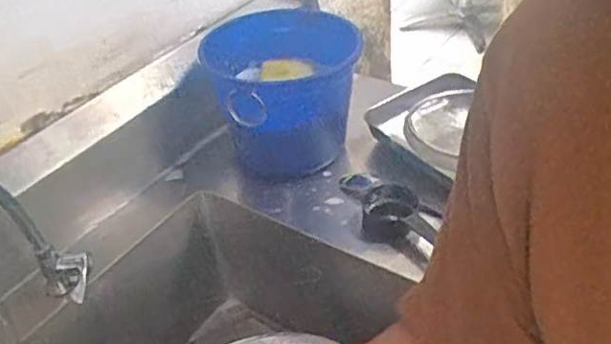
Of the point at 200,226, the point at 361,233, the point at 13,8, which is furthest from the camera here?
the point at 200,226

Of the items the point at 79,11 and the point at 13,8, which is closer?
the point at 13,8

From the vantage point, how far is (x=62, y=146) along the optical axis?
2.428 ft

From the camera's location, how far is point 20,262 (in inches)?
30.28

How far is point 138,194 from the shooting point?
862 mm

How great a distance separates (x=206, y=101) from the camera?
2.855ft

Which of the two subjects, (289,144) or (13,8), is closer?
(13,8)

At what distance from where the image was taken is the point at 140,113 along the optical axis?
810mm

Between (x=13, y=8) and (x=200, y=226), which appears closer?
(x=13, y=8)

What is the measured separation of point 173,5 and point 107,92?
0.448 feet

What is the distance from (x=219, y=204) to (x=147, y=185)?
110 millimetres

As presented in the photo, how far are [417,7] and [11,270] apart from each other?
2156 mm

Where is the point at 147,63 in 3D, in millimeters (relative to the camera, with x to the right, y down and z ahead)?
(-214, -147, 841)

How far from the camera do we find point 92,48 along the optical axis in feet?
2.397

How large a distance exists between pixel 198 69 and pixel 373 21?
0.484m

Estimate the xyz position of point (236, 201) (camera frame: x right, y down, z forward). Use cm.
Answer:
(-9.3, 4.0, 82.8)

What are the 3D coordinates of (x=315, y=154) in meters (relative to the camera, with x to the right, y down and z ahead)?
(0.014, -0.023, 0.840)

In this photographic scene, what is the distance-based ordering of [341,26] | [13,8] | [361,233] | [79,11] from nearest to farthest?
1. [13,8]
2. [79,11]
3. [361,233]
4. [341,26]

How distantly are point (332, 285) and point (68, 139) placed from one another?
370mm

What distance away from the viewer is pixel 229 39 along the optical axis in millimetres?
838

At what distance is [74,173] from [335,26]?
439mm

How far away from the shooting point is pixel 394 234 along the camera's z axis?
744 mm

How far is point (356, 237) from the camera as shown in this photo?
2.468 ft
